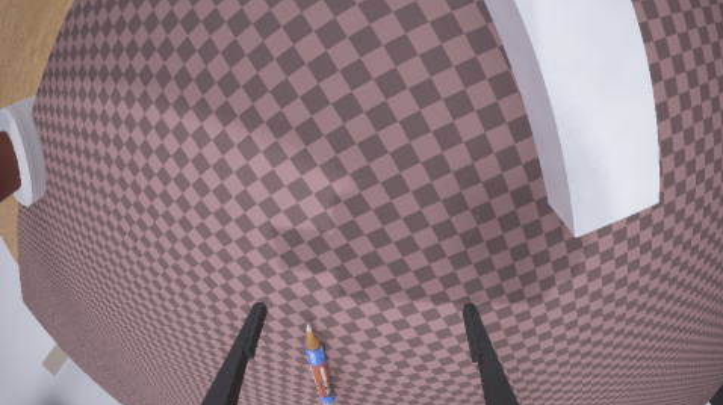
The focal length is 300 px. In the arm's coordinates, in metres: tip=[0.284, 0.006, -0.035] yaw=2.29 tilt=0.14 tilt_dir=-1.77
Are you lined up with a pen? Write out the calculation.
Pen: at (319, 367)
Spot straight below the gripper: (368, 276)
Offset right in the image ≈ -0.034 m
Offset up in the image ≈ -0.072 m
Image right, in the arm's axes = (cos(yaw), sin(yaw)) = (cos(2.29), sin(2.29)) = (-0.659, 0.752)
Image up, in the arm's axes = (-sin(yaw), cos(yaw)) = (-0.752, -0.659)
Move = offset right * image right + offset up * image up = -0.034 * (-0.659, 0.752) + (-0.072) * (-0.752, -0.659) = (0.077, 0.022) m
New position = tip + move = (0.284, 0.006) + (0.077, 0.022) = (0.361, 0.028) m
Distance to move = sqrt(0.077^2 + 0.022^2) = 0.080 m
Lined up (within 0.02 m)? 0.080 >= 0.02, so no
